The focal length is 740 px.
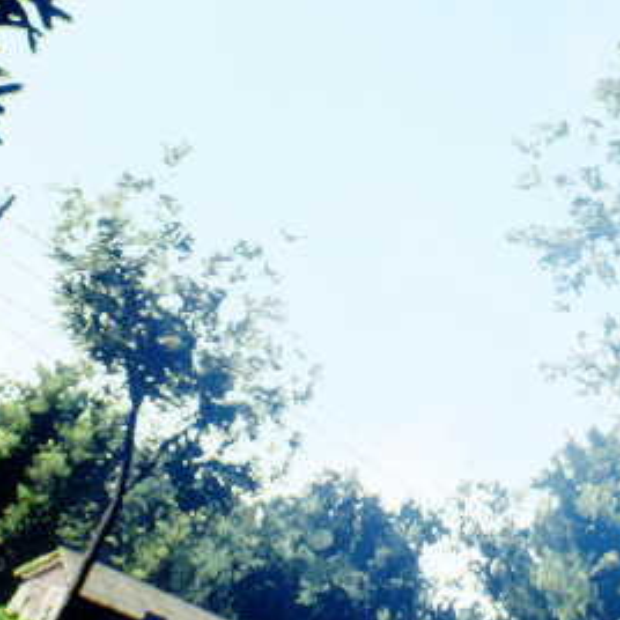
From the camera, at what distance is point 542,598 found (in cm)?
2727

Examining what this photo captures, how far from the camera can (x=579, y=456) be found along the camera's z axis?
1146 inches

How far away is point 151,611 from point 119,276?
24015mm

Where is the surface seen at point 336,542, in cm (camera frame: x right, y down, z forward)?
(367, 2363, 7904)

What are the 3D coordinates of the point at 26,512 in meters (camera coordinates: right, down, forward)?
(-28.02, 20.62, 86.62)

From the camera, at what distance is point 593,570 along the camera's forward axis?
85.1 feet

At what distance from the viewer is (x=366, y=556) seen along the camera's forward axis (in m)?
74.5

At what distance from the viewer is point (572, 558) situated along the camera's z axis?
26.2 m

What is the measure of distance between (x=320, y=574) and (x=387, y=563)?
8.92 m

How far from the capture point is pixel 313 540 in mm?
75334

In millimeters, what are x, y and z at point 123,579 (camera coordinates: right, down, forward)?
(-12027, 18473, 56760)

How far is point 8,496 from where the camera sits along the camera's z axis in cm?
8232

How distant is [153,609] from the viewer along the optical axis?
54437mm

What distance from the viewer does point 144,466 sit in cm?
4039
